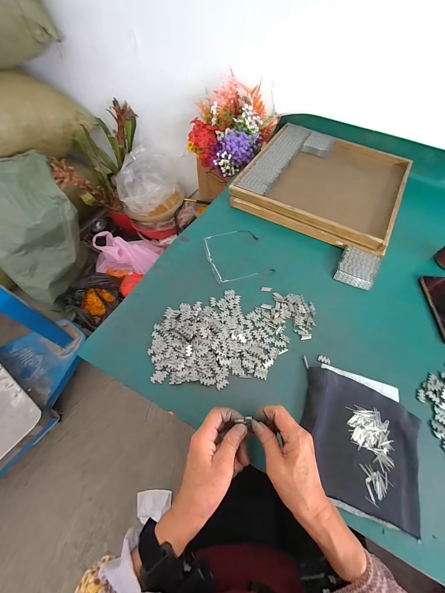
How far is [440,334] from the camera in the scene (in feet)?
1.588

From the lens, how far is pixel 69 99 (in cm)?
106.2

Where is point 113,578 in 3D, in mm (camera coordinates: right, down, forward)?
(-112, 291, 246)

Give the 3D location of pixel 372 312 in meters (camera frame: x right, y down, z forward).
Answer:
(0.320, 0.034, 0.509)

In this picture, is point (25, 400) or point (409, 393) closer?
point (409, 393)

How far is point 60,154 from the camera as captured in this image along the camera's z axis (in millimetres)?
1139

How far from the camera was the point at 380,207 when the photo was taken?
617 mm

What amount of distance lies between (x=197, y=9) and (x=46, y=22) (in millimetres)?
534

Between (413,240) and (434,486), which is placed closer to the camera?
(434,486)

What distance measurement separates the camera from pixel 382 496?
1.125 ft

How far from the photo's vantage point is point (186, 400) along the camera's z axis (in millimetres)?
405

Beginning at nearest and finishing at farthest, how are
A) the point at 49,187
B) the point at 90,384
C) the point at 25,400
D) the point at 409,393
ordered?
the point at 409,393
the point at 25,400
the point at 49,187
the point at 90,384

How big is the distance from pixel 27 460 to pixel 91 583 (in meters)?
0.934

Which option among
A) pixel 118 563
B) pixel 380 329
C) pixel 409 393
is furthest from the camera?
pixel 380 329

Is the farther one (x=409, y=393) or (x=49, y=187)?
(x=49, y=187)

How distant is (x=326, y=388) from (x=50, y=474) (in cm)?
107.3

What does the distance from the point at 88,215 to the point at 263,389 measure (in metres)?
1.444

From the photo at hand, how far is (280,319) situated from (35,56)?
4.332ft

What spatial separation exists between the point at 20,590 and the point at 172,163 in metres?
1.623

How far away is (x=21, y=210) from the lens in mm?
905

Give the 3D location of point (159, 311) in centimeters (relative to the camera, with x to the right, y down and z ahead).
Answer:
(-12.8, 3.0, 48.1)

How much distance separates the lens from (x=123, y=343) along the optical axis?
442 mm

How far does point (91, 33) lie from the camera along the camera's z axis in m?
0.851
